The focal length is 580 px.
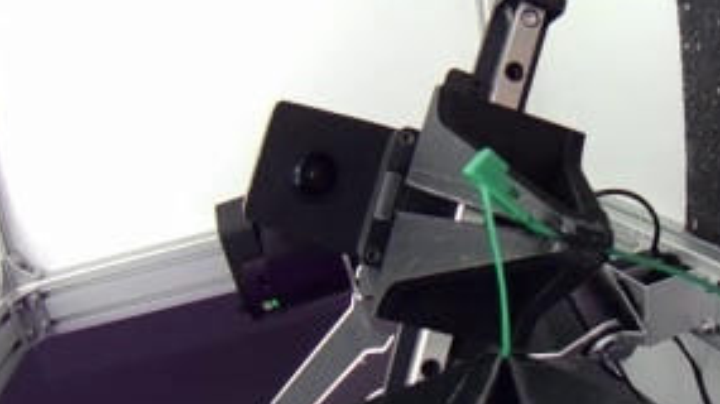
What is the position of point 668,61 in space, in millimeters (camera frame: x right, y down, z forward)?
(261, -126, 436)

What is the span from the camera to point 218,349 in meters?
2.74

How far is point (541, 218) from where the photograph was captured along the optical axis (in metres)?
0.10

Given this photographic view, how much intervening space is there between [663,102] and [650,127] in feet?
0.11

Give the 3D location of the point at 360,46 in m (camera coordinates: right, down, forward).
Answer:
(-0.006, -0.204, 0.746)

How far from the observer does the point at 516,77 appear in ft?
0.59

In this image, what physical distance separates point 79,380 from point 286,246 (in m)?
3.03

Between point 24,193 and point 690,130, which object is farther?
point 24,193

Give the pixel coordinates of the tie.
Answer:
(488, 172)

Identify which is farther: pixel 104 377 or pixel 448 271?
pixel 104 377

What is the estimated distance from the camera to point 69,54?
679 millimetres

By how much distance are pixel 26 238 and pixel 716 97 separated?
83.3 centimetres

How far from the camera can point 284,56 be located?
732mm

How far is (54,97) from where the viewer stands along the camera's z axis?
687 millimetres

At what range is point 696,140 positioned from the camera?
1.340ft

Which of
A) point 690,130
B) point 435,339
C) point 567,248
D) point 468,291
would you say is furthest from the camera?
point 690,130

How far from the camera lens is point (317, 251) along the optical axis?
0.847 ft

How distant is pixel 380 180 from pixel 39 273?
0.70 meters
